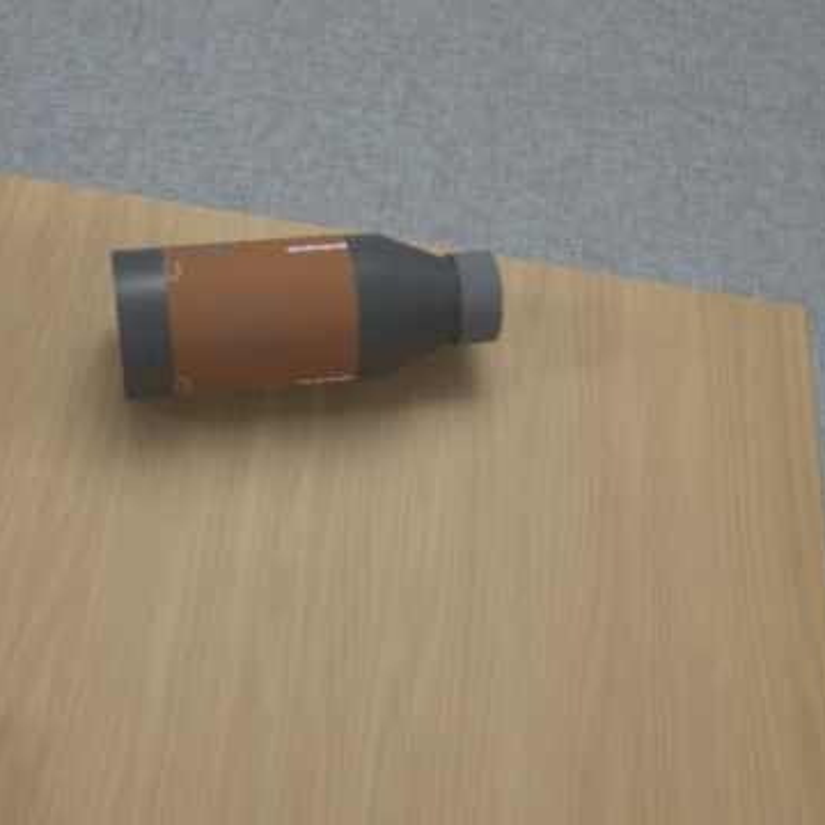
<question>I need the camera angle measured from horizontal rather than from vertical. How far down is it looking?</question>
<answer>Around 58 deg</answer>
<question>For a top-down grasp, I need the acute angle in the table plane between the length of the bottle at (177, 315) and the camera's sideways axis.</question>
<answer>Around 11 deg</answer>
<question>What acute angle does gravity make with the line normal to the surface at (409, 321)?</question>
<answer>Around 55 deg</answer>
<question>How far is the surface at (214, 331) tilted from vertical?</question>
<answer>Around 46 deg</answer>
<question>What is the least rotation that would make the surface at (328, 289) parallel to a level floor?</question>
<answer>Around 20 deg</answer>
